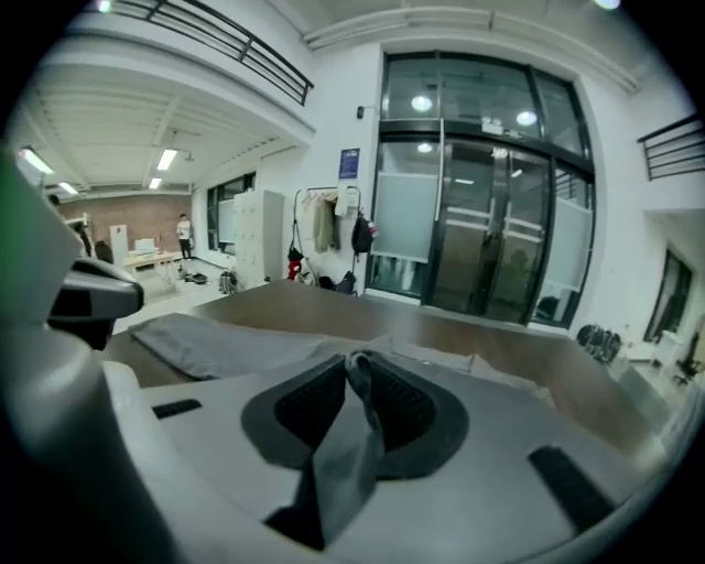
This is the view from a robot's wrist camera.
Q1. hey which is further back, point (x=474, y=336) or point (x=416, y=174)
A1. point (x=416, y=174)

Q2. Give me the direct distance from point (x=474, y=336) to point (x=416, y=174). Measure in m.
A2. 2.36 m

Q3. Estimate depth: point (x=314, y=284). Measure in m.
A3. 2.22 m

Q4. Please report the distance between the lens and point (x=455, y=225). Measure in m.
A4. 1.97 m

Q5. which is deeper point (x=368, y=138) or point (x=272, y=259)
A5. point (x=272, y=259)

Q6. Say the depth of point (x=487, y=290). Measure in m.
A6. 1.96 m

